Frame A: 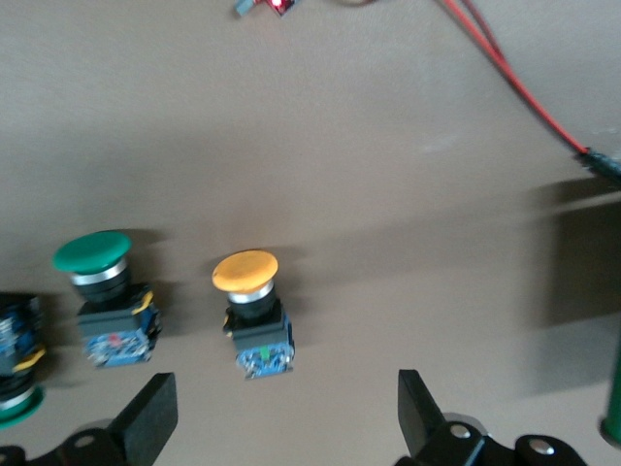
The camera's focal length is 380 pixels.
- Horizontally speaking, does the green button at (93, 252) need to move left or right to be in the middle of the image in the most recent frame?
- Right
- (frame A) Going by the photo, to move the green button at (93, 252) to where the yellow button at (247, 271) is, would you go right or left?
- Right
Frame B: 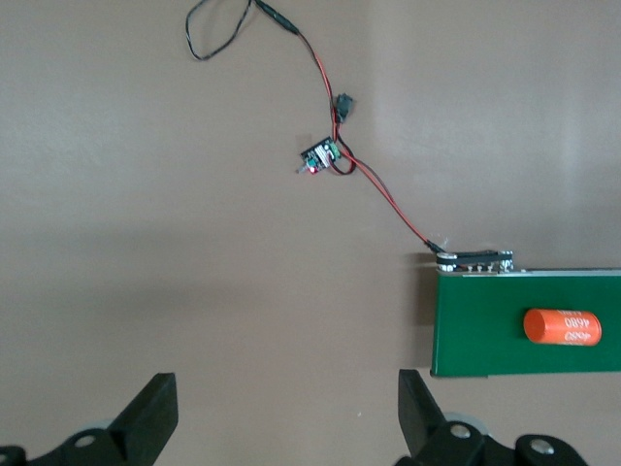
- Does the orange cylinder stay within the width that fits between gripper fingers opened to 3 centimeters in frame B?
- No
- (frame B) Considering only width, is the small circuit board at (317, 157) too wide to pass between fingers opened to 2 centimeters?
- Yes
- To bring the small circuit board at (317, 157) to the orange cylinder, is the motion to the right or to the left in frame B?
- Right
